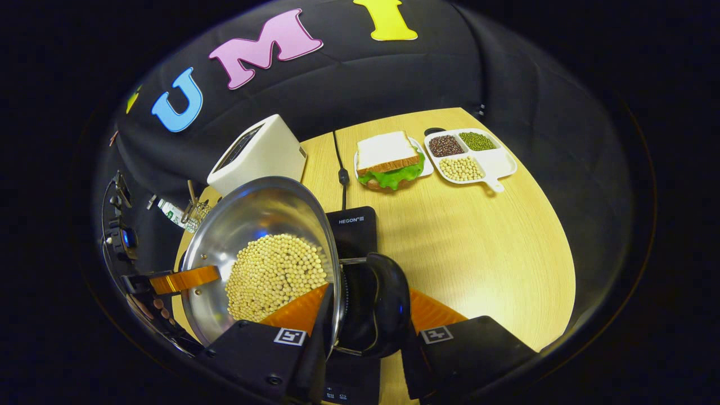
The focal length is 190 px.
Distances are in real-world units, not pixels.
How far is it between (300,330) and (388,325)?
47 mm

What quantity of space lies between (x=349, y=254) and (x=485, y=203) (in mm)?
205

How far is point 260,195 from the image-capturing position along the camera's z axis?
0.692 ft

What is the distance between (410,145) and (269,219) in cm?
25.5

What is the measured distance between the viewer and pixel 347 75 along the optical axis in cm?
43.5

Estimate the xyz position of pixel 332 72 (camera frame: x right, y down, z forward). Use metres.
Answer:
(-0.092, -0.488, 0.420)

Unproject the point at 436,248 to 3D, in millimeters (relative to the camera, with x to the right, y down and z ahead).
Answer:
(95, 60, 209)

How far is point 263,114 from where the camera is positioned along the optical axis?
506 millimetres

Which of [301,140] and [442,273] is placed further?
[301,140]

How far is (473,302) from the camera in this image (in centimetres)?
14.9

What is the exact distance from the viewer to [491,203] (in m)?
0.213

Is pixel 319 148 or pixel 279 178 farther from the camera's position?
pixel 319 148

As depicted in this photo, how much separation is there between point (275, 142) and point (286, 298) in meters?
0.320

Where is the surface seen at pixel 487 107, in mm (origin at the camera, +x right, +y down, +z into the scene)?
(529, -474, 504)

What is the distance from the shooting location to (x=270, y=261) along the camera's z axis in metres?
0.210

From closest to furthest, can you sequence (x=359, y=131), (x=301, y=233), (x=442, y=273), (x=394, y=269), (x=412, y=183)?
(x=394, y=269) → (x=442, y=273) → (x=301, y=233) → (x=412, y=183) → (x=359, y=131)

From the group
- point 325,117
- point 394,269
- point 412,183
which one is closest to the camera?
point 394,269

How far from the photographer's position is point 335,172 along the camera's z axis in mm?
372

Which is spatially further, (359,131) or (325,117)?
(325,117)

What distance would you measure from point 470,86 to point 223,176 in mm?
847

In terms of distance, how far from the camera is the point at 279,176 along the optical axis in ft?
0.614

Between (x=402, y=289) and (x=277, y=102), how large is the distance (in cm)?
68.3

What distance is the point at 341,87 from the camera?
474 millimetres
